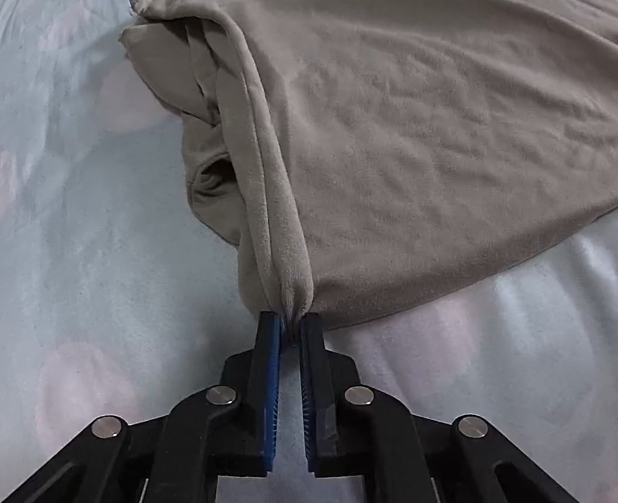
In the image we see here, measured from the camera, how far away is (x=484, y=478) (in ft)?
0.174

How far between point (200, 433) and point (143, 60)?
0.196 metres

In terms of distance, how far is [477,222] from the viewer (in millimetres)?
122

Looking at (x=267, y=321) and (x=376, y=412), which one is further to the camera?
(x=267, y=321)

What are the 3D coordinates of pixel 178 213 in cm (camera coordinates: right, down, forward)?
(-5.6, -1.6, 15.3)

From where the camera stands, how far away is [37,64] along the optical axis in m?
0.228

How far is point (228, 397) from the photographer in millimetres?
77

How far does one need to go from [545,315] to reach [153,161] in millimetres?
184

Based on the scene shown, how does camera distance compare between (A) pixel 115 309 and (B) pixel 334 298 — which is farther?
(A) pixel 115 309

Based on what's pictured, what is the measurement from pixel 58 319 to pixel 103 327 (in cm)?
3.1

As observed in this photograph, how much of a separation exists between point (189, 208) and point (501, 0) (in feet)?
0.595

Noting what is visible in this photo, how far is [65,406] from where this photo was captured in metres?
0.136

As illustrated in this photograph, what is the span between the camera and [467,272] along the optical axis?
123 millimetres

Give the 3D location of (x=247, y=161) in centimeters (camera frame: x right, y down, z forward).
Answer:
(-2.1, -3.1, 12.5)

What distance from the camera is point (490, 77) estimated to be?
130mm

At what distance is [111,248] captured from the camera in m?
0.155

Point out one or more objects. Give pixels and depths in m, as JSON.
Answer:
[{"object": "shirt", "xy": [438, 108], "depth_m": 0.133}]
